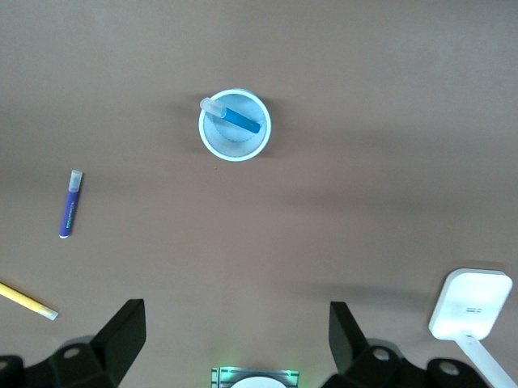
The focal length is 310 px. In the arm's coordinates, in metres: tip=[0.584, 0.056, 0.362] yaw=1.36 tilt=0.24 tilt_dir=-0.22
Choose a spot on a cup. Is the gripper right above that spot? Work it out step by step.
Cup: at (235, 149)
Going straight down, the gripper lands at: (252, 152)
Error right in the picture ≈ -0.023 m
Error up in the picture ≈ 0.018 m
Picture right, in the arm's axes = (cos(yaw), sin(yaw)) = (cos(1.36), sin(1.36)) = (0.209, 0.978)
Picture up, in the arm's axes = (-sin(yaw), cos(yaw)) = (-0.978, 0.209)
Move = error right * picture right + error up * picture up = -0.023 * (0.209, 0.978) + 0.018 * (-0.978, 0.209) = (-0.022, -0.019) m
Target = tip + move = (0.584, 0.056) + (-0.022, -0.019) = (0.562, 0.037) m
Distance to move = sqrt((-0.022)^2 + (-0.019)^2) = 0.029 m
Lined up (within 0.02 m)? 0.029 >= 0.02, so no
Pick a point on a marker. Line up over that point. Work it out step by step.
Marker: at (238, 118)
Going straight down, the gripper lands at: (252, 152)
Error right in the picture ≈ -0.016 m
Error up in the picture ≈ 0.063 m
Picture right, in the arm's axes = (cos(yaw), sin(yaw)) = (cos(1.36), sin(1.36)) = (0.209, 0.978)
Picture up, in the arm's axes = (-sin(yaw), cos(yaw)) = (-0.978, 0.209)
Move = error right * picture right + error up * picture up = -0.016 * (0.209, 0.978) + 0.063 * (-0.978, 0.209) = (-0.065, -0.002) m
Target = tip + move = (0.584, 0.056) + (-0.065, -0.002) = (0.519, 0.054) m
Distance to move = sqrt((-0.065)^2 + (-0.002)^2) = 0.065 m
Lined up to begin with (within 0.02 m)? 0.065 >= 0.02, so no
